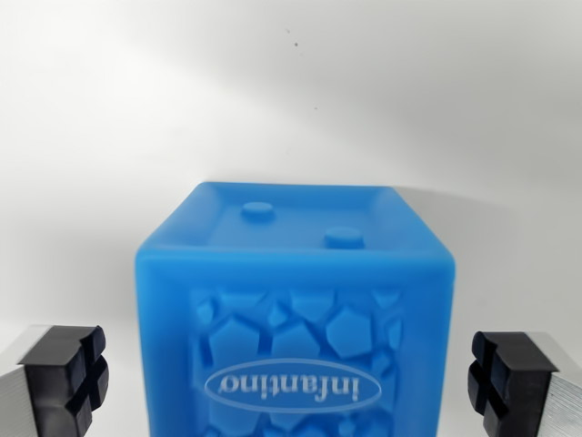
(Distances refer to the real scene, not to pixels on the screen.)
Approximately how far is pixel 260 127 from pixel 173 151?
0.025 meters

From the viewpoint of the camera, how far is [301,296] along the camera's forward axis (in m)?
0.081

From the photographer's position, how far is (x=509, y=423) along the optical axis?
0.091 m

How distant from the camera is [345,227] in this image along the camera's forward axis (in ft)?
0.320

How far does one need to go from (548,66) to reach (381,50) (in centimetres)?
4.3

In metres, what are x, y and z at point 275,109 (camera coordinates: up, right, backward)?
(0.029, -0.006, -0.122)

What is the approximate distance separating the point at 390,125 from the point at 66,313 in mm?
109

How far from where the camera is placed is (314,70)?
0.119 m

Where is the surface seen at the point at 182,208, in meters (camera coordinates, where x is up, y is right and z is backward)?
(0.002, -0.026, -0.103)

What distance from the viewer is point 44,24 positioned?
0.116m

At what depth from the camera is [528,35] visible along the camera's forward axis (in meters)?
0.116

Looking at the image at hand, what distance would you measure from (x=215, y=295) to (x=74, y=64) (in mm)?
78

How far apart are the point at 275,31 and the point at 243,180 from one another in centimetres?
3.9

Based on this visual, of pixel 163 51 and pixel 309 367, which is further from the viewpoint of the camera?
pixel 163 51

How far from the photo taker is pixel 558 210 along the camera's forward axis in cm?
12.9

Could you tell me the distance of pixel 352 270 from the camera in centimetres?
8.0

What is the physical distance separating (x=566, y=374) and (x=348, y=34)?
90 millimetres

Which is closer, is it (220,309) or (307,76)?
(220,309)

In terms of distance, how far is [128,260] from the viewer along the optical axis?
0.133 meters

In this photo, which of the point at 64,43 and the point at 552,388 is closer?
the point at 552,388

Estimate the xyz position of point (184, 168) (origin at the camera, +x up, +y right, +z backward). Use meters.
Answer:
(0.014, -0.031, -0.126)
